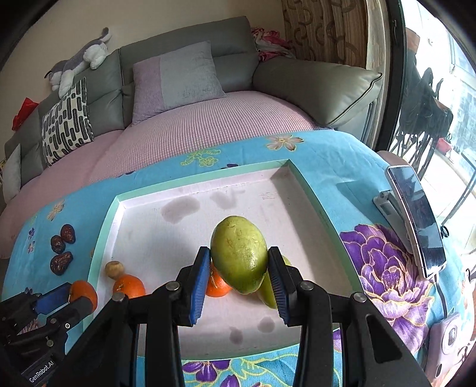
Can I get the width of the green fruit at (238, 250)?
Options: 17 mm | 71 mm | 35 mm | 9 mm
35 mm
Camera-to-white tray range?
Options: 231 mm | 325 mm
231 mm
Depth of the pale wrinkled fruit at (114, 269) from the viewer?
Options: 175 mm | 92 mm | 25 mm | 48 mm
175 mm
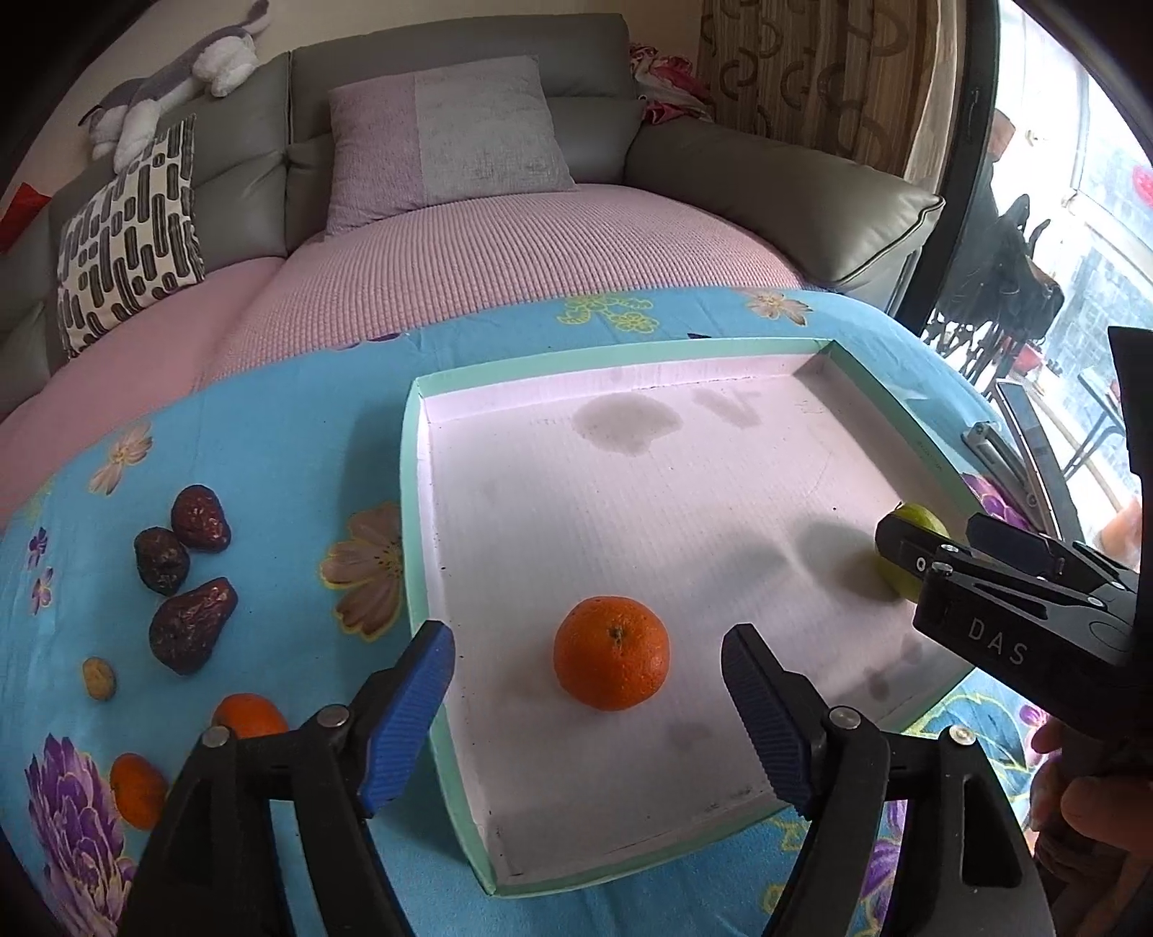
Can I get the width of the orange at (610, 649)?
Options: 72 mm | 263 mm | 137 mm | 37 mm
37 mm
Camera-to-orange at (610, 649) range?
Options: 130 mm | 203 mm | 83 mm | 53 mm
130 mm
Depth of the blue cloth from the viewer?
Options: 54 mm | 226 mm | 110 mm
226 mm
